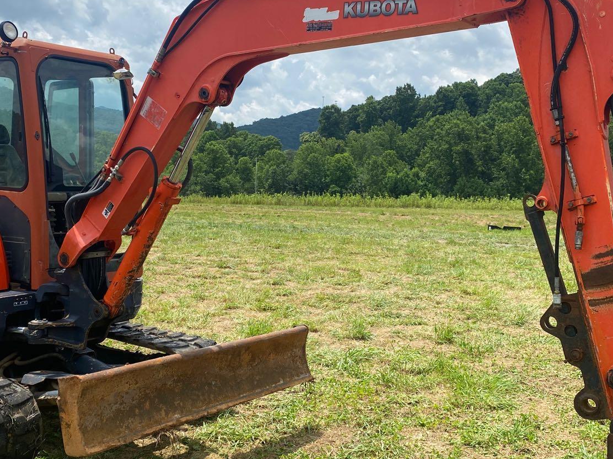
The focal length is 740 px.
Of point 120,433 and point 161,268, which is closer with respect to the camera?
point 120,433

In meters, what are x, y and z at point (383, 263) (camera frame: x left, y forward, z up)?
(-1.62, 15.60, -0.72)

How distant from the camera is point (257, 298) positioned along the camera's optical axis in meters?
11.2

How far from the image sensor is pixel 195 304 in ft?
35.2

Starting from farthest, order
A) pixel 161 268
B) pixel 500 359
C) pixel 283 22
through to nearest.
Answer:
pixel 161 268 > pixel 500 359 > pixel 283 22

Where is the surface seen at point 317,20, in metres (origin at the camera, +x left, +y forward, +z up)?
(-0.06, 4.59, 1.29)

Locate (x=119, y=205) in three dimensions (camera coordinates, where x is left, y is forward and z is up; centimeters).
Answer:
(137, 535, 18)

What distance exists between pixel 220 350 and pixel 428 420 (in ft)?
6.12

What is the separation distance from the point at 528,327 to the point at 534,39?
6.19 m

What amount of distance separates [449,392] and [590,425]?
49.9 inches

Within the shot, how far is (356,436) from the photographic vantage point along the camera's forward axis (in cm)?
575

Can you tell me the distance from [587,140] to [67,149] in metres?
3.97

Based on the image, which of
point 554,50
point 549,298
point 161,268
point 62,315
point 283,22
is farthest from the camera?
point 161,268

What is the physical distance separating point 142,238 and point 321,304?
5.83 m

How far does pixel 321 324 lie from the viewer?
955 cm

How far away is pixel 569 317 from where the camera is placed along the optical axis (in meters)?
3.84

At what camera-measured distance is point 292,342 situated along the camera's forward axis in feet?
20.1

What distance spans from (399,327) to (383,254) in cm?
783

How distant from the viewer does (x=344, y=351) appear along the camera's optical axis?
8188mm

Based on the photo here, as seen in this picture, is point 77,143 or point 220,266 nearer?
point 77,143

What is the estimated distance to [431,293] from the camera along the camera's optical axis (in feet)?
39.5

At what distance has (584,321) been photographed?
3774 mm

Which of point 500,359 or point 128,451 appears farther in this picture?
point 500,359
